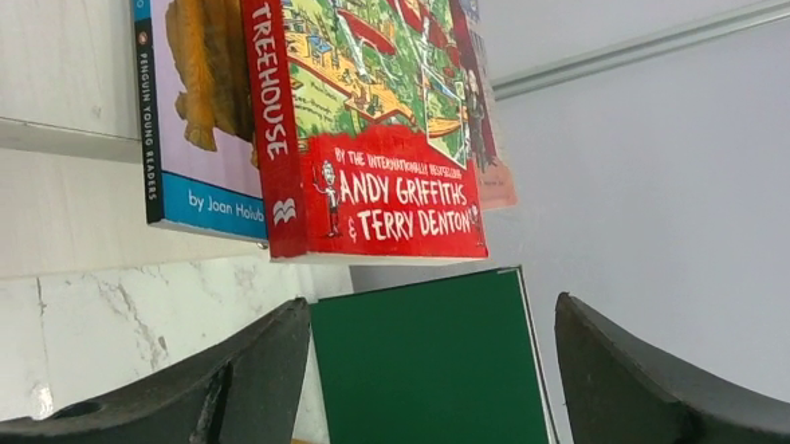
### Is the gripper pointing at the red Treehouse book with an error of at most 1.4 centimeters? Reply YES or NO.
NO

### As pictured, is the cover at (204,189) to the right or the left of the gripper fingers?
left

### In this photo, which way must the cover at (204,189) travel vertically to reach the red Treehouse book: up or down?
up

